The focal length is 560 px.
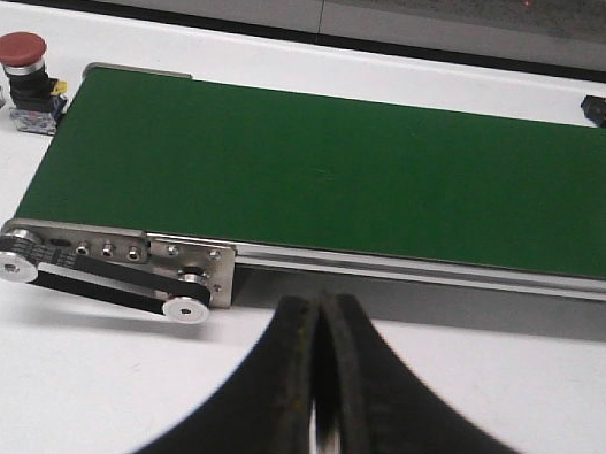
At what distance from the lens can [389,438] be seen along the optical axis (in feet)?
0.22

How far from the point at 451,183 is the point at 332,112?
0.341ft

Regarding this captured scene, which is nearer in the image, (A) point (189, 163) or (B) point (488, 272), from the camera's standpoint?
(B) point (488, 272)

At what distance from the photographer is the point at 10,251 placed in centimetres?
31.1

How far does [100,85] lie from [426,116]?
0.796 ft

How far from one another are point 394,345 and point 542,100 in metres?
0.34

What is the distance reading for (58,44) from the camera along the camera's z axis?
54.7 centimetres

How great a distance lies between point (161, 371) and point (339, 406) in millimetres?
295

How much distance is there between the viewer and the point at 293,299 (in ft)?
0.38

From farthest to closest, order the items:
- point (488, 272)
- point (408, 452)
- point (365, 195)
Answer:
point (365, 195) → point (488, 272) → point (408, 452)

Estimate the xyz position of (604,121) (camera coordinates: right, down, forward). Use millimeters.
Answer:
(302, -106, 558)

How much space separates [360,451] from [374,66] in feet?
1.83

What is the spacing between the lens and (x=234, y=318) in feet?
1.25

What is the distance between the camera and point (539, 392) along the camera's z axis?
14.70 inches

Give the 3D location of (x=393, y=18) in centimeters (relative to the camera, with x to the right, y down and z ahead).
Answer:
(9.4, -21.5, 57.4)

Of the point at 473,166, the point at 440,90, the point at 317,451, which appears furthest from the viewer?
the point at 440,90

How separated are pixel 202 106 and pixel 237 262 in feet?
0.42

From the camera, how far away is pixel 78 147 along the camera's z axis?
37.0cm

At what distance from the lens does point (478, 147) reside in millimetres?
414

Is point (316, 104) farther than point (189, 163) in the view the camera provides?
Yes

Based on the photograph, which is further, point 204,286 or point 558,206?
point 558,206

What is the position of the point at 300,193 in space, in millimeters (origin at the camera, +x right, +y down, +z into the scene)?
(-1, -22, 366)

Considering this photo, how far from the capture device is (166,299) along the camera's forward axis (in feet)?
1.15
